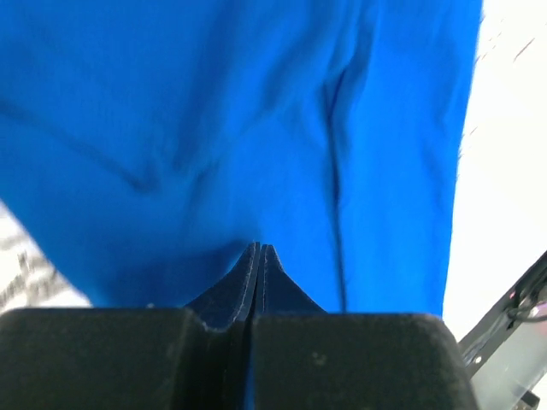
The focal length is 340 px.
Of the point at (x=64, y=97) and the point at (x=250, y=237), the more remote from the camera is the point at (x=250, y=237).
When the point at (x=419, y=306) and the point at (x=18, y=115) are compared by distance to the camera, the closer is the point at (x=18, y=115).
Going straight from the point at (x=18, y=115) to the point at (x=32, y=220) covers 3.4 cm.
The real-world distance between the point at (x=250, y=237) and the point at (x=64, y=97) is approximately 9.2 cm.
Of the two, the point at (x=314, y=213) and the point at (x=125, y=67), the farther is the point at (x=314, y=213).
The segment joining the point at (x=314, y=213) and the point at (x=419, y=306) has a length of 16.2 cm.
